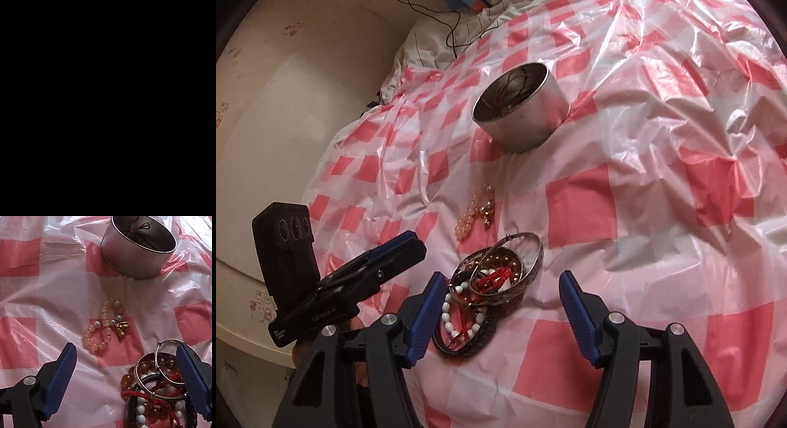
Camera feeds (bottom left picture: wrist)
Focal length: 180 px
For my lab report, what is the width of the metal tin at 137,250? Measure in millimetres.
89 mm
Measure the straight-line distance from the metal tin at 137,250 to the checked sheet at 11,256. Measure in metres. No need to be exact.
0.15 m
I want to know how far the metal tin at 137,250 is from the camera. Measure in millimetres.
204 mm
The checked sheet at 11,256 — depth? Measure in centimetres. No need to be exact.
18 cm
